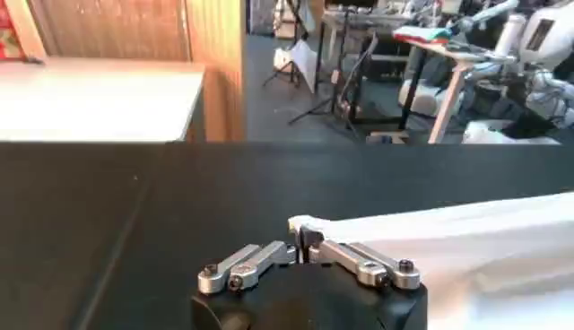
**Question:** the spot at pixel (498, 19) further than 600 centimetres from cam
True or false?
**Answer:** false

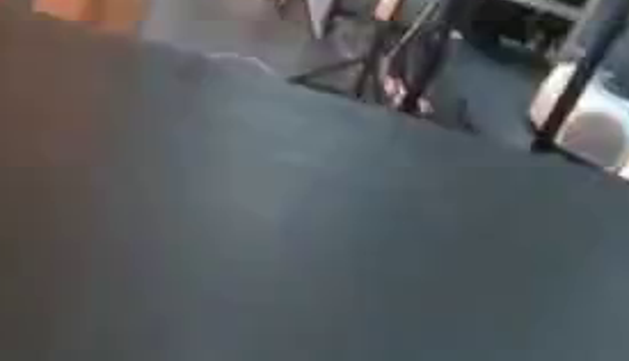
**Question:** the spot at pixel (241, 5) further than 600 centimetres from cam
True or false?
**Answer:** false

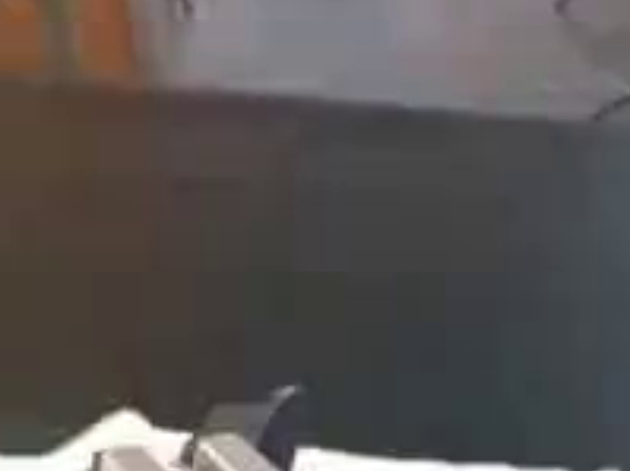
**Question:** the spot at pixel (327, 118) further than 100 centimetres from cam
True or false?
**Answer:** false

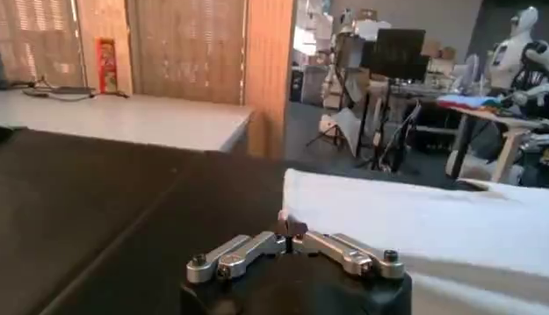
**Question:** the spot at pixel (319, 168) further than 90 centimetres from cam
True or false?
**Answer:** false

